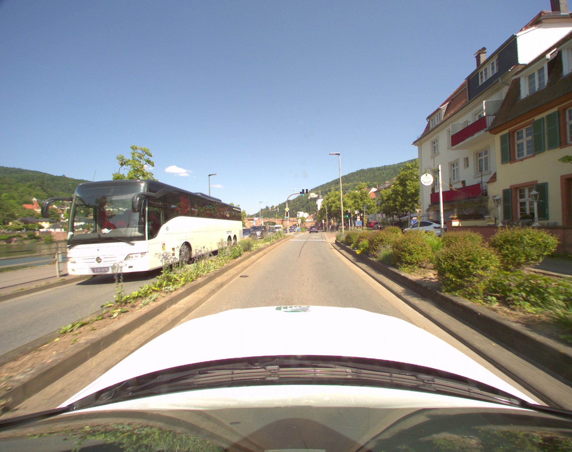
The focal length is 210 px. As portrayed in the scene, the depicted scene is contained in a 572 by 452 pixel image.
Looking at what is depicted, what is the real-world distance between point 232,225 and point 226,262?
9157 millimetres

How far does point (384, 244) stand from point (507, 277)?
142 inches

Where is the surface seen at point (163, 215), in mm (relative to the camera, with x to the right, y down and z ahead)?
(-4543, -333, 7700)

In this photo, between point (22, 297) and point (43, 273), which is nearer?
point (22, 297)

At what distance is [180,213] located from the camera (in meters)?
9.21

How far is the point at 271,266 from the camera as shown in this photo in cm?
795

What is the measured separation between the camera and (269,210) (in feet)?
159

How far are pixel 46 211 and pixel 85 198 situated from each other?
1.02 metres

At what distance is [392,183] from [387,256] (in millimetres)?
37396

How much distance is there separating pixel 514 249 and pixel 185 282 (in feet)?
23.5

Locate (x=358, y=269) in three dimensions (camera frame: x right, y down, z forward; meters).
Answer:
(2.29, 1.49, 7.16)

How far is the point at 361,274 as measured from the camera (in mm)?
6391

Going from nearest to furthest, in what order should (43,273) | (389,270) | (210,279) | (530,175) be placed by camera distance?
(210,279) < (389,270) < (43,273) < (530,175)

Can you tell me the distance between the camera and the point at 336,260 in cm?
900

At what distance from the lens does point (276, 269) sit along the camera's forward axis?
7.56m

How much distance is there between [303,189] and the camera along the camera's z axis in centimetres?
2683

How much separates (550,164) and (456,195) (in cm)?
606

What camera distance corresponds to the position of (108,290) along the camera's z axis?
6233mm

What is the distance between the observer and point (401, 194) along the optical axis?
137 feet

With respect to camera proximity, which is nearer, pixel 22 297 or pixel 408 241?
pixel 408 241

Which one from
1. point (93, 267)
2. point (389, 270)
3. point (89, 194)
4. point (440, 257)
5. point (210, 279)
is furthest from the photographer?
point (89, 194)

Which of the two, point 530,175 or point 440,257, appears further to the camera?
point 530,175

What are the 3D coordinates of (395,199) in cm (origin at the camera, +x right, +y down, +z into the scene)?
(1985, -464, 4043)
